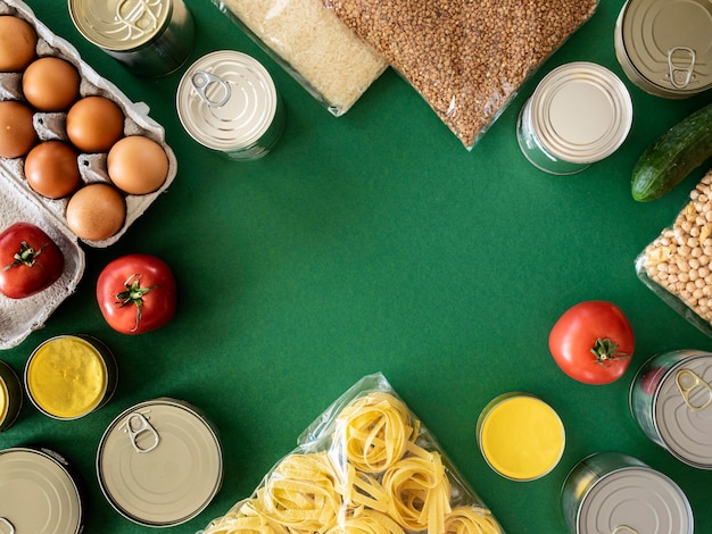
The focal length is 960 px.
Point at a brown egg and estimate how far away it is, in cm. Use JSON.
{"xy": [138, 165], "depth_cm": 64.1}
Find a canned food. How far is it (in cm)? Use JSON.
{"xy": [159, 462], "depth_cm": 66.6}
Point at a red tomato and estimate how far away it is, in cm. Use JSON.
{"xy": [593, 342], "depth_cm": 64.4}
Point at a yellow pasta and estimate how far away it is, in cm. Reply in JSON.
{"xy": [374, 432], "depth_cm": 63.7}
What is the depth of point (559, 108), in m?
0.663
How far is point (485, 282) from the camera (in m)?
0.698
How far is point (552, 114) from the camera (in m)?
0.663
